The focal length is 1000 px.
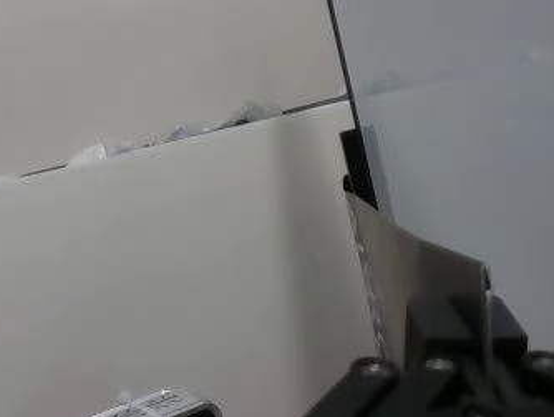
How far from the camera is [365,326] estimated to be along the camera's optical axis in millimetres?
1087

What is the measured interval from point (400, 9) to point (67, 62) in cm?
70.5

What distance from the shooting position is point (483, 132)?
21.00 inches

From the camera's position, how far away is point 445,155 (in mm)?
629

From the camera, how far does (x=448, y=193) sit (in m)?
0.642

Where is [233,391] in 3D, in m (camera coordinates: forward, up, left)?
(1.082, -0.194, 0.047)

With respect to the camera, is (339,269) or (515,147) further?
(339,269)

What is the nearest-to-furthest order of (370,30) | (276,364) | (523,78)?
(523,78) < (370,30) < (276,364)

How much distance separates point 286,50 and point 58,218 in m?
0.360

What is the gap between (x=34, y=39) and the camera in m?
1.269

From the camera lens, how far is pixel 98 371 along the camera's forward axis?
3.563 feet

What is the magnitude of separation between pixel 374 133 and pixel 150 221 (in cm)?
35.2

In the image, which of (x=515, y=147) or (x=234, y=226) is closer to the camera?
(x=515, y=147)

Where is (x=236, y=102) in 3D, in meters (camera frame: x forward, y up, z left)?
(1.245, 0.132, 0.050)

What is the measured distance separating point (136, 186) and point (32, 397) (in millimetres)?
254

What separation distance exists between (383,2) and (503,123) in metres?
0.223

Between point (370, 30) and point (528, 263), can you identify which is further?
point (370, 30)

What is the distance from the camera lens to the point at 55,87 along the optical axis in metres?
1.261

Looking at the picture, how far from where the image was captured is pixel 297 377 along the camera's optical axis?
1.082 meters

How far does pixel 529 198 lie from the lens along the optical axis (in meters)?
0.482

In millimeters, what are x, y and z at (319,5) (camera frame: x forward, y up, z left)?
(1260, 255, -53)

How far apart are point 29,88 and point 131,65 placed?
136 mm

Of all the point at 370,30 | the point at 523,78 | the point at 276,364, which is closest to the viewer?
the point at 523,78
